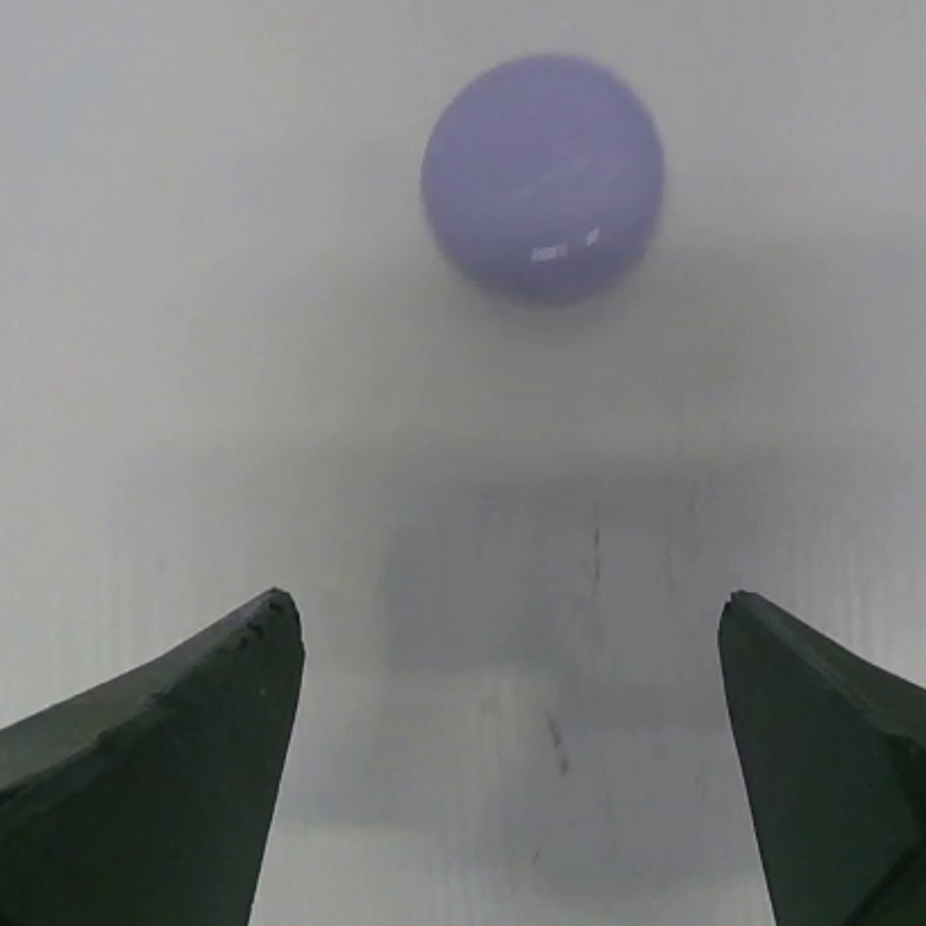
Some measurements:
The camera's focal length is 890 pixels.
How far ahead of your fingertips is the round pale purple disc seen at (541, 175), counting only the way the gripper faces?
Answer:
About 80 mm, forward only.
